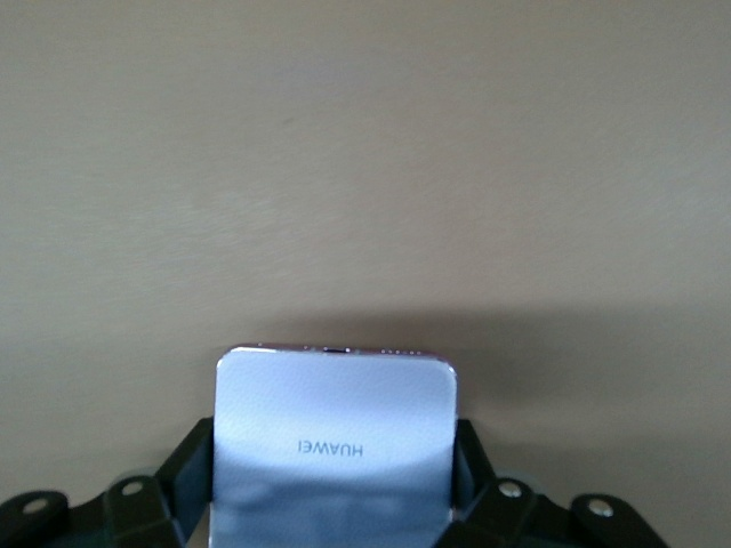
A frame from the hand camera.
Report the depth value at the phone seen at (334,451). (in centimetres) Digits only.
13.2
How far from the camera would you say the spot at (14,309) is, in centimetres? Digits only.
15.5
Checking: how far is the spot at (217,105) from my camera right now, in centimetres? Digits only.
15.6
